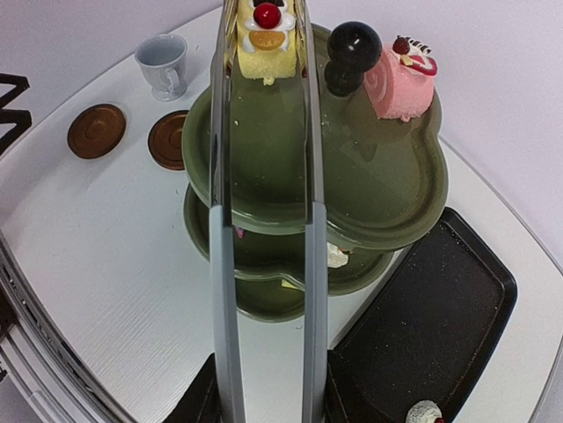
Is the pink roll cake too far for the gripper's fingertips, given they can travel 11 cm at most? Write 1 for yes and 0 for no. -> 1
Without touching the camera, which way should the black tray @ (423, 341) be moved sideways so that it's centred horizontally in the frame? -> left
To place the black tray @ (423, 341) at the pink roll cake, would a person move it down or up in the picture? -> up
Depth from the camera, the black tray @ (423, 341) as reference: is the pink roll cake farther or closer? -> closer
